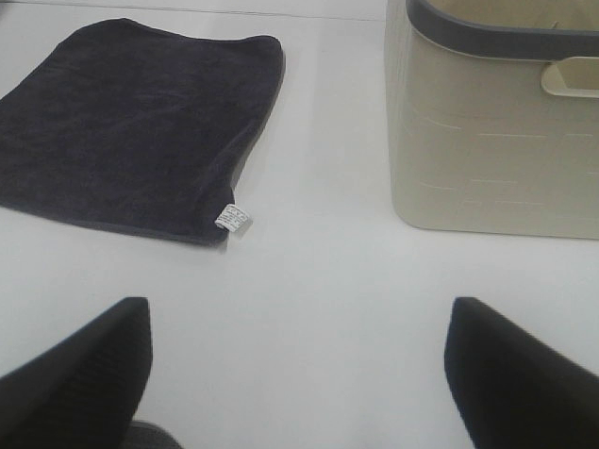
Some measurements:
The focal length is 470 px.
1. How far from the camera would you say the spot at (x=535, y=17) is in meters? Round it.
0.58
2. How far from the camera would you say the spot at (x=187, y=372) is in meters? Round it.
0.35
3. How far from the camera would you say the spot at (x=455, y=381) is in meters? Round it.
0.12
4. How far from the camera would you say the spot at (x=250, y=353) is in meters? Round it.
0.36
